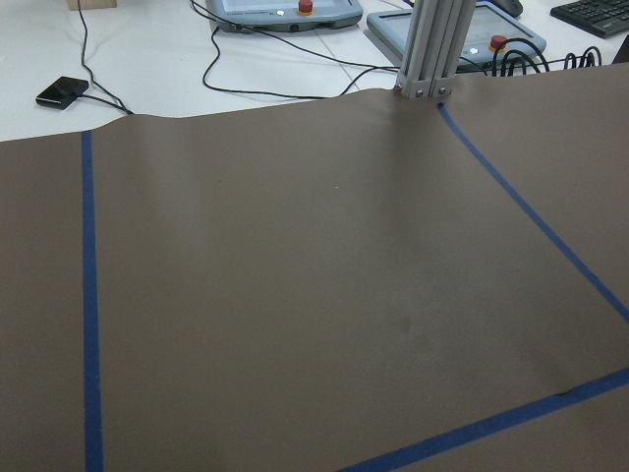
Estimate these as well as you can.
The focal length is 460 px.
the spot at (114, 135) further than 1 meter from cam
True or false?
false
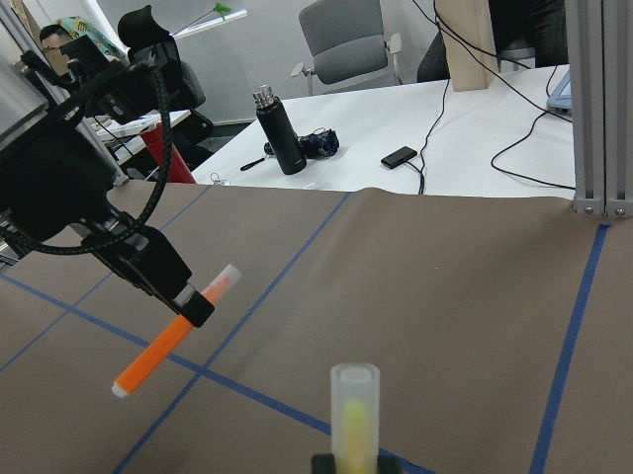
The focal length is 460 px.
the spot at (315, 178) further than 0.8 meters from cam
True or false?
true
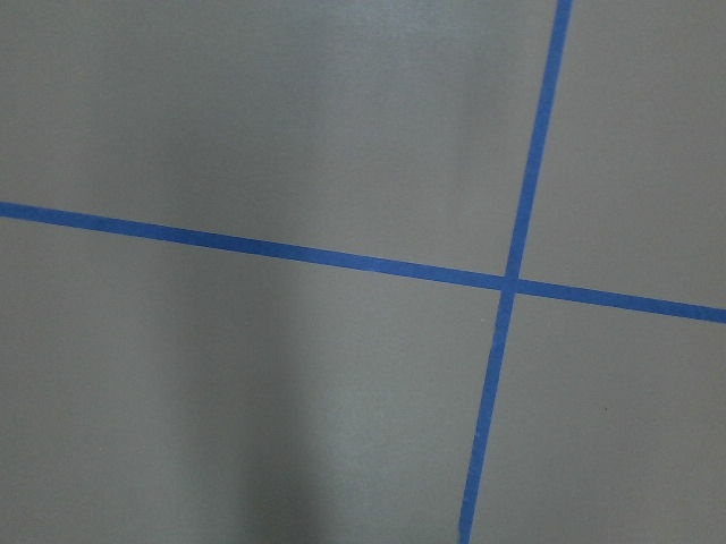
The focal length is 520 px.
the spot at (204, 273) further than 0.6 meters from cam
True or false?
false
